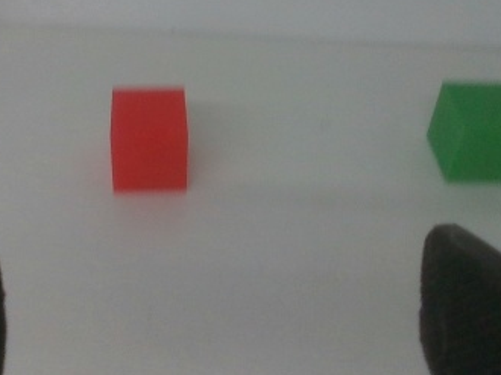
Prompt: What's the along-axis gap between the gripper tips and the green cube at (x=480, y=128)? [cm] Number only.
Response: 33.0

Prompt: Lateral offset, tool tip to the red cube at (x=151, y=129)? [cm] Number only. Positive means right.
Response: -3.2

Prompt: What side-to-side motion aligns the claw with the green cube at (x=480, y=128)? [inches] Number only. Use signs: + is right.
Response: +7.4

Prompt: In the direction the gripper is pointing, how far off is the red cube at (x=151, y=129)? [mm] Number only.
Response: 312

